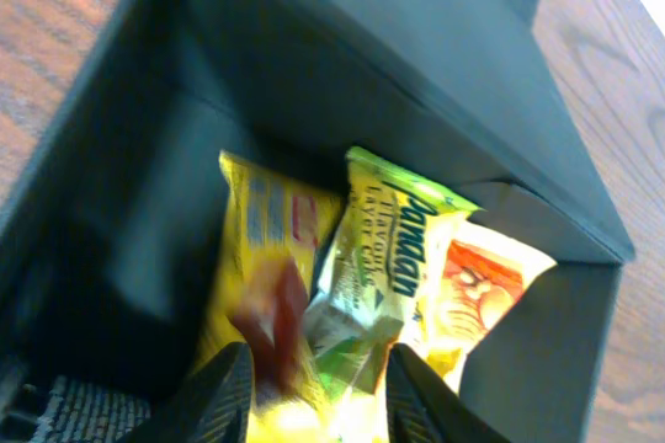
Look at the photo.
The in-plane displacement between the gripper axis and the packet at [404, 215] amounts to 3.3 centimetres right and 1.0 centimetres up.
The image puts the packet at [404, 215] at a depth of 14.5 centimetres.
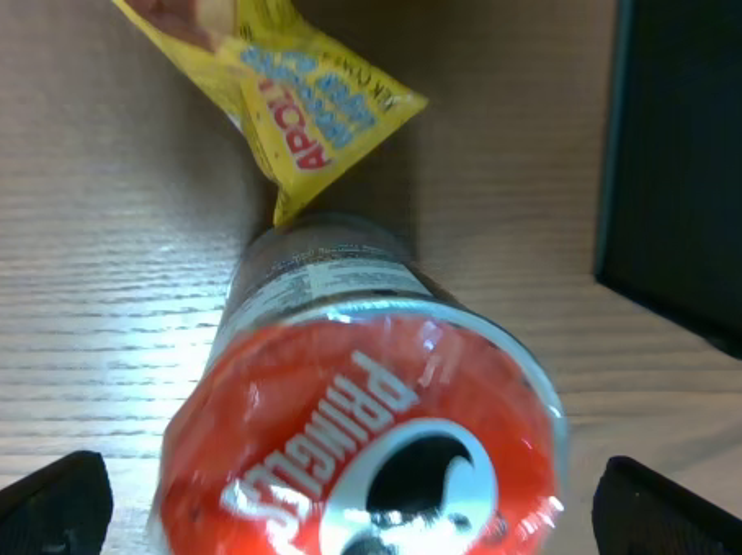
The in-plane displacement between the gripper axis and the packet at [314, 105] amounts to 0.8 centimetres left and 5.6 centimetres up.
The image puts the packet at [314, 105] at a depth of 13.7 centimetres.
